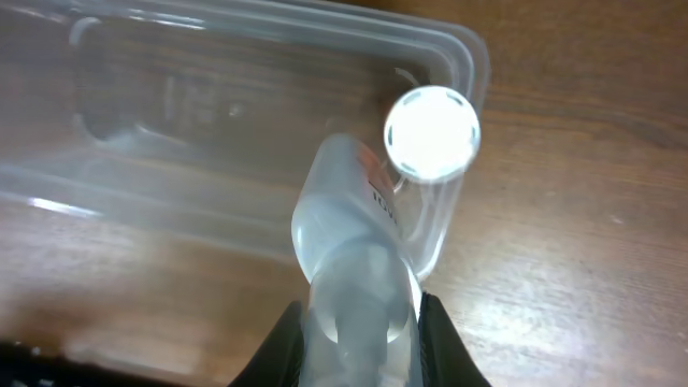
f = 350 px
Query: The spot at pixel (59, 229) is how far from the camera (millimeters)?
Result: The spot at pixel (59, 229) is at a depth of 334 millimeters.
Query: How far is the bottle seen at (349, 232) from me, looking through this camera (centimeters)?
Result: Along the camera's viewing axis, the bottle seen at (349, 232) is 11 centimeters out.
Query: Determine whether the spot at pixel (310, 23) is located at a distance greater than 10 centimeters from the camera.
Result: Yes.
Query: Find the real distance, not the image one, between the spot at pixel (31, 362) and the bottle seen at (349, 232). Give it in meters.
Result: The direct distance between the spot at pixel (31, 362) and the bottle seen at (349, 232) works out to 0.48 meters.
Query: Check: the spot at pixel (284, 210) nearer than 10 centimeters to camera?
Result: No.
